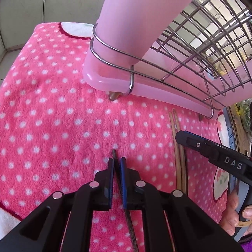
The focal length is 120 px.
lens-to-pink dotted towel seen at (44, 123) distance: 4.0 inches.
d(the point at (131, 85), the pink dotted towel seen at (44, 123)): 3.8 inches.
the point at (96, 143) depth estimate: 4.8 inches.
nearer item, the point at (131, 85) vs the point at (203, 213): The point at (203, 213).
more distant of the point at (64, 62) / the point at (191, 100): The point at (191, 100).
